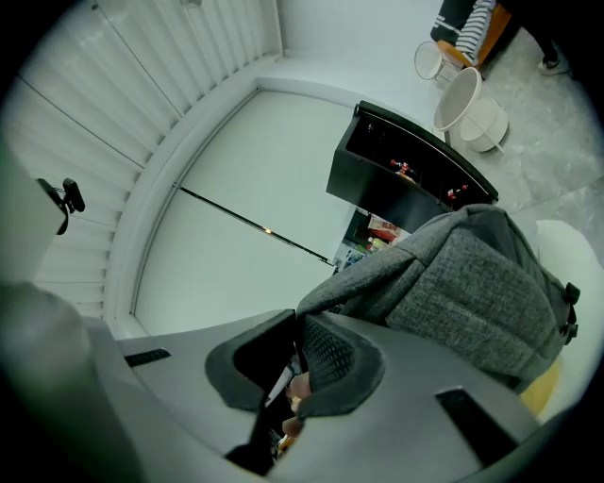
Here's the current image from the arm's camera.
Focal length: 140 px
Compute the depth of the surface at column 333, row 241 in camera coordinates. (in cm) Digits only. 106.6
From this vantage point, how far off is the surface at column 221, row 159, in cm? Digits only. 125.4
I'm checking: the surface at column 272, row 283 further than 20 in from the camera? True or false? True
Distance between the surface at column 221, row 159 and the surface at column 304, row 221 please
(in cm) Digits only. 109.8
